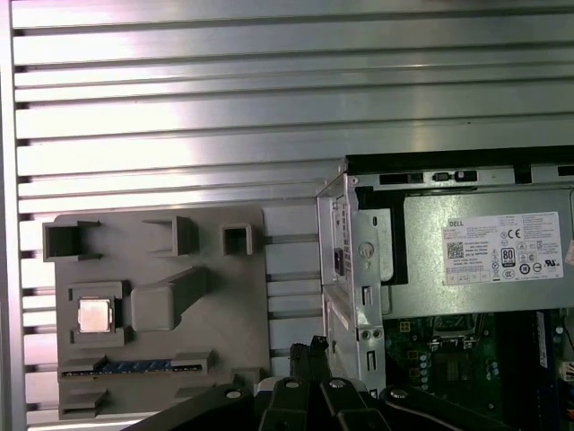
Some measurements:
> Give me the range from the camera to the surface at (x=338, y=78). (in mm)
That's 388 mm.
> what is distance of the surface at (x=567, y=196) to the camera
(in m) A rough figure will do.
Roughly 0.23 m from the viewpoint.
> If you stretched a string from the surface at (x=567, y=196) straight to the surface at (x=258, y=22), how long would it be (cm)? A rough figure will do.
They're about 33 cm apart.
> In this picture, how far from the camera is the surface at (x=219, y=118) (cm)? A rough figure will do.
The surface at (x=219, y=118) sits about 38 cm away.
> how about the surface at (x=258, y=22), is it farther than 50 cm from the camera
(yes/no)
no
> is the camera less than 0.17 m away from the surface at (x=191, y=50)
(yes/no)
no
